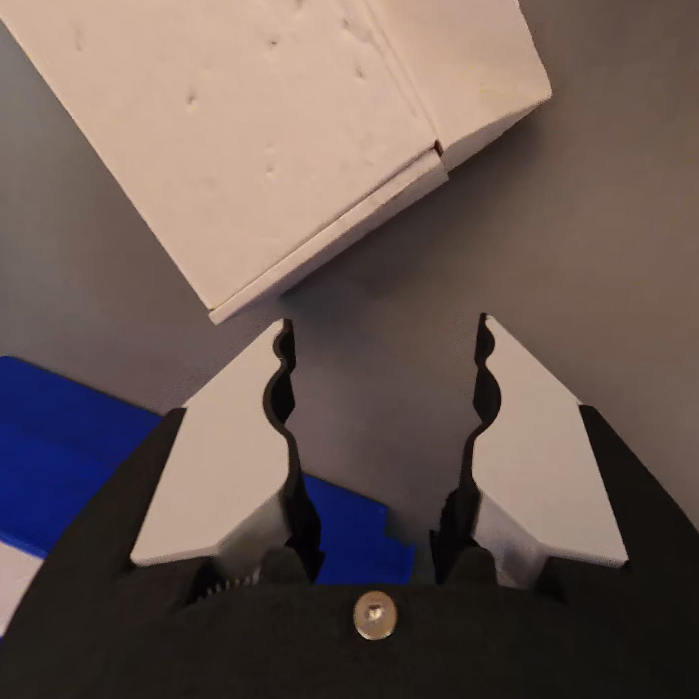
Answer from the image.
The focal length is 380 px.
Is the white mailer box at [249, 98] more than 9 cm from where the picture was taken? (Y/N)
Y
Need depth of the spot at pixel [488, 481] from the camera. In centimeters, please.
6.9 cm
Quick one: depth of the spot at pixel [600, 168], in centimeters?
14.4 cm
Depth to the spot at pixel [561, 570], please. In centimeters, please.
5.5 cm
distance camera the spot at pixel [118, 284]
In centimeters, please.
23.0 cm
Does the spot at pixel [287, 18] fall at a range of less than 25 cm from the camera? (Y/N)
Y
